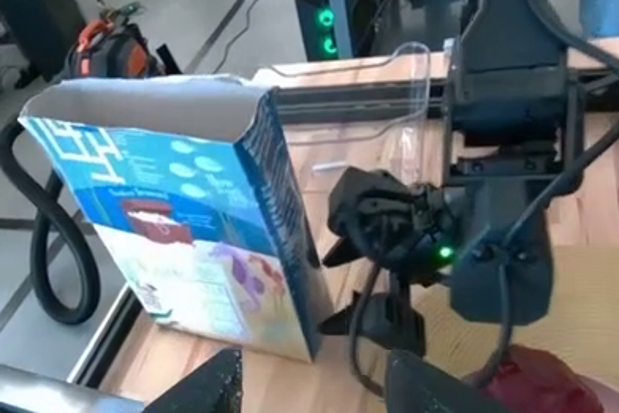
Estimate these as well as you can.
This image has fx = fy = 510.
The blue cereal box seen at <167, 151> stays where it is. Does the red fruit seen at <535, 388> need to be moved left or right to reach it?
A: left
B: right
A
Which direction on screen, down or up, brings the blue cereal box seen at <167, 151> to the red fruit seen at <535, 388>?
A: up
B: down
B
